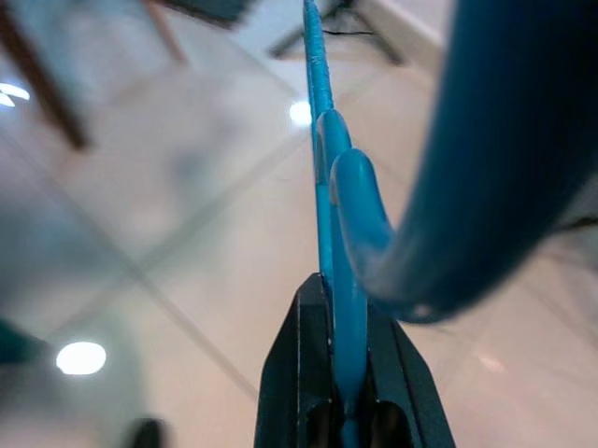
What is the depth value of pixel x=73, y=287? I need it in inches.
Approx. 31.9 inches.
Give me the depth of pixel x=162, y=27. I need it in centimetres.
Approx. 106.7 centimetres.
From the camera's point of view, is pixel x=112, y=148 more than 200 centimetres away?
No.
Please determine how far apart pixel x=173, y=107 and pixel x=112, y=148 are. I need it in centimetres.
Approx. 18.1 centimetres.
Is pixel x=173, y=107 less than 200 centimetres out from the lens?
Yes.
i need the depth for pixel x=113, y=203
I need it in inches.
Approx. 33.6 inches.
